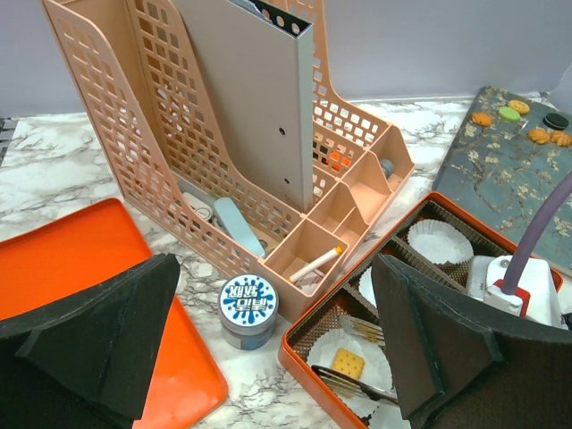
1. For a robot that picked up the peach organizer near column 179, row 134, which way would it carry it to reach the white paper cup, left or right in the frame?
right
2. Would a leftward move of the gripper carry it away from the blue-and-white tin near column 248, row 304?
No
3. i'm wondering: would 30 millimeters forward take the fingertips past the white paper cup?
No
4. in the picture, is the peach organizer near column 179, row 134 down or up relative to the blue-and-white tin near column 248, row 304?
up
